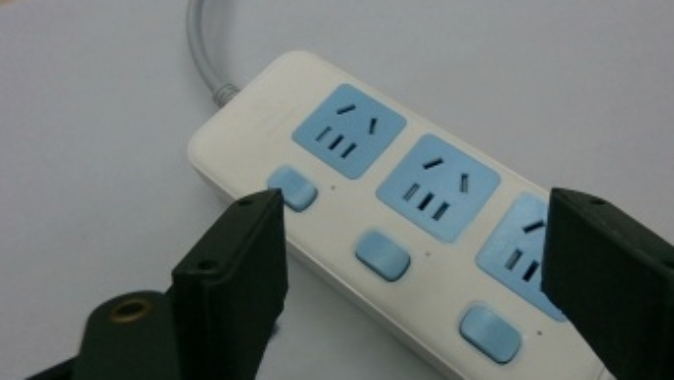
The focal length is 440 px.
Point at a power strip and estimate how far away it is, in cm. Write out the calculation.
Position in the image: (417, 219)
Edge pixels: (361, 308), (483, 154)
Apparent size = √((483 − 361)² + (308 − 154)²) = 196 px
Actual size ≈ 7.1 cm
Depth = focal length × actual size / apparent size = 440 × 7.1 / 196 = 15.9 cm
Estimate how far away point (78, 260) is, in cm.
18.6
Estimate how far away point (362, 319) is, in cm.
17.0
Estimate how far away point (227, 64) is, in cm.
23.2
